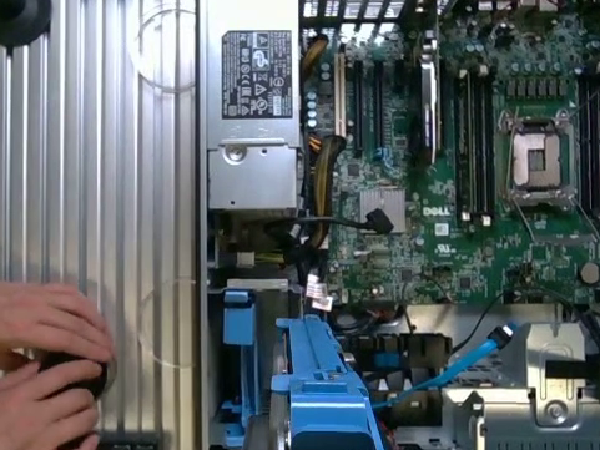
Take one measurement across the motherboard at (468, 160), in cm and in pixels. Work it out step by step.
Real size ~ 29.7 cm
Endpoints: (468, 9), (468, 303)
Apparent size = 303 - 9 = 294 px
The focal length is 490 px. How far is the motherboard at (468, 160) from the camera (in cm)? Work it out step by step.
Distance from the camera = focal length * real size / apparent size = 490 * 29.7 / 294 = 49.5 cm
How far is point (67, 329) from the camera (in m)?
0.464
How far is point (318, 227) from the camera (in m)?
0.419
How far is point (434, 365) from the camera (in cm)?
41.6
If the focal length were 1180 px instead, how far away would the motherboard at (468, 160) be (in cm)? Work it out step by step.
Distance from the camera = focal length * real size / apparent size = 1180 * 29.7 / 294 = 119.2 cm
